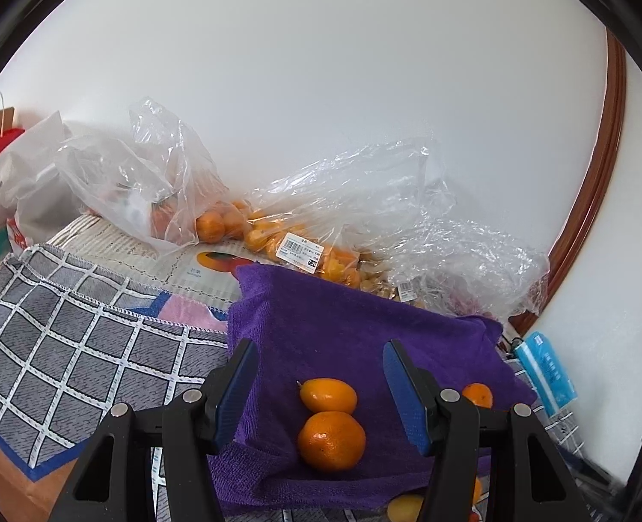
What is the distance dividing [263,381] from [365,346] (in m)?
0.14

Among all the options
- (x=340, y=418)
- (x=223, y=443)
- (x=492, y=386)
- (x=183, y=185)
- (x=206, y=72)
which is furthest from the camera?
(x=206, y=72)

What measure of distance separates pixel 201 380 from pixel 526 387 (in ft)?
1.23

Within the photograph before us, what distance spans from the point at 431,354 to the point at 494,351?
112 mm

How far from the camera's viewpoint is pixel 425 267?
1.123 feet

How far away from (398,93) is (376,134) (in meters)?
0.08

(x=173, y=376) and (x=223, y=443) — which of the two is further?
(x=173, y=376)

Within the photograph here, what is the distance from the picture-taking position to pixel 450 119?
0.36 m

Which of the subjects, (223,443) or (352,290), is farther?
(352,290)

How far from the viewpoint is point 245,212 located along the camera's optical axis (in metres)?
0.35

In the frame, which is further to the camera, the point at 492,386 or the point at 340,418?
the point at 492,386

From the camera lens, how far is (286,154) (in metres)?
0.38

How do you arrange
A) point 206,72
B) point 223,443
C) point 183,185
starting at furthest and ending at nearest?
point 206,72
point 183,185
point 223,443

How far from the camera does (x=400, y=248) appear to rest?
36.3cm

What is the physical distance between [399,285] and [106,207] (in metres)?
0.39

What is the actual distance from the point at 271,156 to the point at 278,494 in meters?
0.40

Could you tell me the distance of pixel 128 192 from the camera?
224 mm

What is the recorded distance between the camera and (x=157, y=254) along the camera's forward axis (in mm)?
256

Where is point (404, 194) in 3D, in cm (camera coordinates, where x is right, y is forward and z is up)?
(12.0, 36.1, 9.7)

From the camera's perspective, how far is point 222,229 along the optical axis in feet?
1.08

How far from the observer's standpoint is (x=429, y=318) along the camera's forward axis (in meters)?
0.32

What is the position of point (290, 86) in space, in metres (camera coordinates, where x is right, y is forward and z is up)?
(-0.045, 0.329, 0.261)

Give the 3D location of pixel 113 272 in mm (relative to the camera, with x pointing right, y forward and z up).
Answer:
(-205, 200, -8)
